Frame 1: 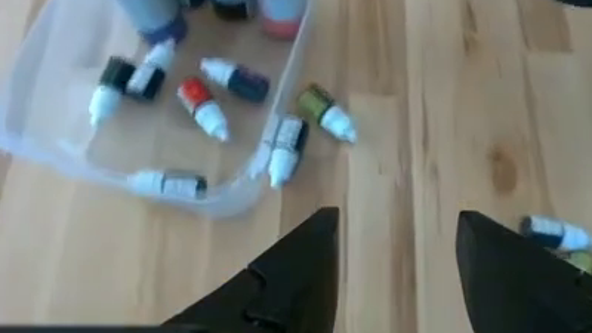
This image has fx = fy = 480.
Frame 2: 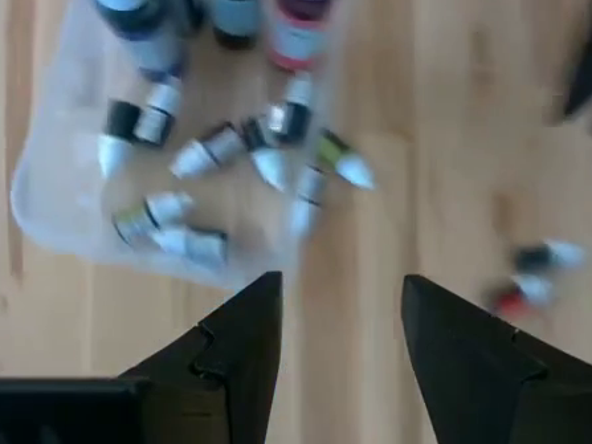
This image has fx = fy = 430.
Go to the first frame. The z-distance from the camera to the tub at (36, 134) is 14.6 in.
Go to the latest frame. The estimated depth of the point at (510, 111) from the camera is 13.0 in.
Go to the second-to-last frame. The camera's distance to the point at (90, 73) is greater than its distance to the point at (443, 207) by 2.1 in.
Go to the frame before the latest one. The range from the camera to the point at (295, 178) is 13.6 in.
